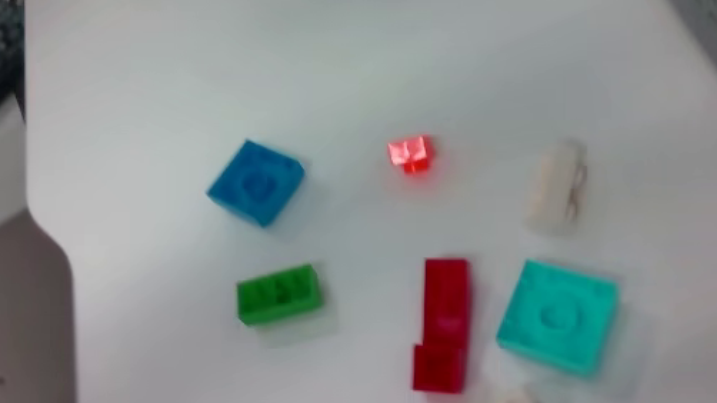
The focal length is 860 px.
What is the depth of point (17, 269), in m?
0.76
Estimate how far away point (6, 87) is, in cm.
80.6
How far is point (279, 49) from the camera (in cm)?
42.7
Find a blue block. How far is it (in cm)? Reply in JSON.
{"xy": [254, 180], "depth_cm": 37.1}
